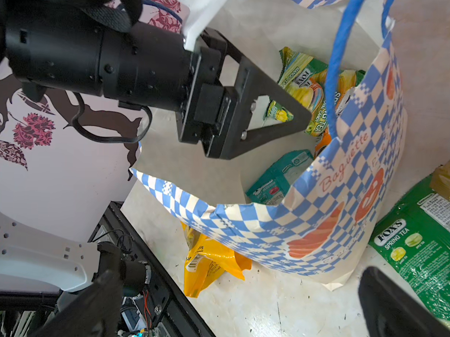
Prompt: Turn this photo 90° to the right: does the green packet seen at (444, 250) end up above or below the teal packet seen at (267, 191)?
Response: below

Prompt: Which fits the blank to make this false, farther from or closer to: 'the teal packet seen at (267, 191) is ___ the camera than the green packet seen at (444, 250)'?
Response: closer to

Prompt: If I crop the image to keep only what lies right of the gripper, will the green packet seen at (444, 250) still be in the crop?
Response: yes

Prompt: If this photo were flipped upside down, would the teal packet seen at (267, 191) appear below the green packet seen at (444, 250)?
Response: yes

